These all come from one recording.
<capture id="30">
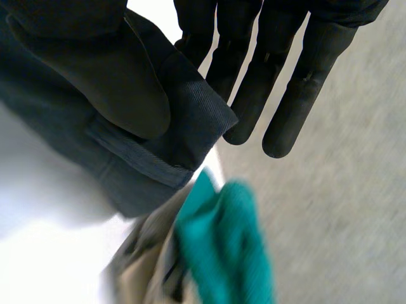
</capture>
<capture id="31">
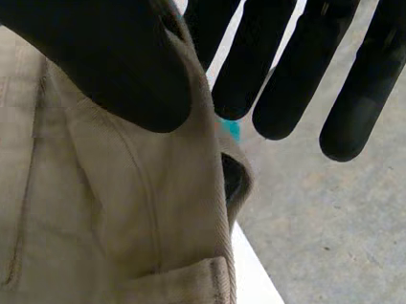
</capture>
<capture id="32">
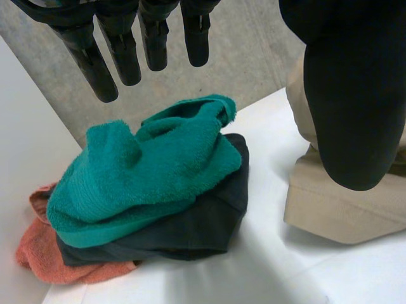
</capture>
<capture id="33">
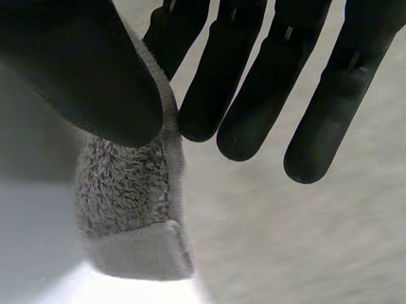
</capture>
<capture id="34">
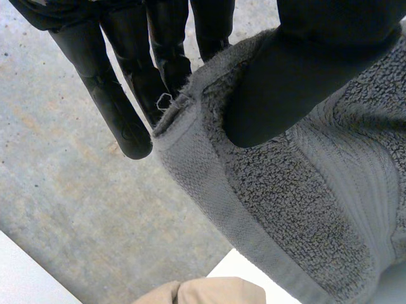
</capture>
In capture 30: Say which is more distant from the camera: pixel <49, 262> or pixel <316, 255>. Looking at pixel <49, 262> and pixel <316, 255>, the one further back is pixel <316, 255>.
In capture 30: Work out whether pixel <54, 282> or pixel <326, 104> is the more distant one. Comparing pixel <54, 282> with pixel <326, 104>, the object at greater depth is pixel <326, 104>.
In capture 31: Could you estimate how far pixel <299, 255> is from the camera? The camera is separated from pixel <299, 255> by 57.9 cm.
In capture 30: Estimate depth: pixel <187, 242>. Pixel <187, 242> sits 22.8 cm from the camera.
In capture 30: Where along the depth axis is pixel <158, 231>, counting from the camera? Pixel <158, 231> lies at roughly 28.0 cm from the camera.
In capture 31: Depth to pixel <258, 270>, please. The distance between the lens and pixel <258, 270> is 57.6 cm.
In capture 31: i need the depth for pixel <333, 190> From where the picture was taken, pixel <333, 190> is about 59.4 cm away.
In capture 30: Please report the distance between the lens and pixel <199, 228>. Pixel <199, 228> is at a depth of 23.3 cm.
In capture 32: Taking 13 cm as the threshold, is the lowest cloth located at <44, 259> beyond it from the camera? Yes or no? yes
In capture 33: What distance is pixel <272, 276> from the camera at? From where the picture was taken, pixel <272, 276> is about 56.5 cm away.
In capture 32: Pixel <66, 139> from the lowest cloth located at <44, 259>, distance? In the real scene, pixel <66, 139> and the lowest cloth located at <44, 259> are separated by 37.6 cm, point to point.
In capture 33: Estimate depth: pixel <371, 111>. Pixel <371, 111> lies at roughly 52.6 cm from the camera.
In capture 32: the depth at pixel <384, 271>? Pixel <384, 271> lies at roughly 17.2 cm from the camera.
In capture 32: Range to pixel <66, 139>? Looking through the camera, pixel <66, 139> is about 61.4 cm away.
